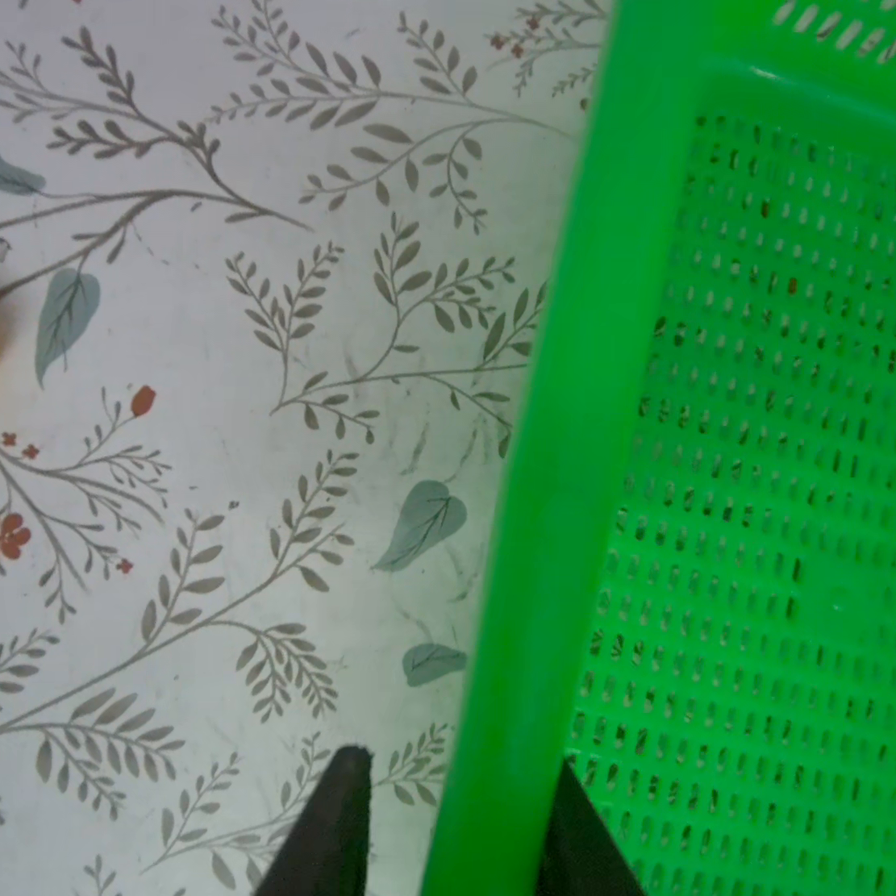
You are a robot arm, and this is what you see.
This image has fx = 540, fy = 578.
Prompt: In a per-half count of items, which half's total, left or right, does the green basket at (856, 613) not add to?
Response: Left

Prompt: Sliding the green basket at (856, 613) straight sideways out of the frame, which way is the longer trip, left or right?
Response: Left

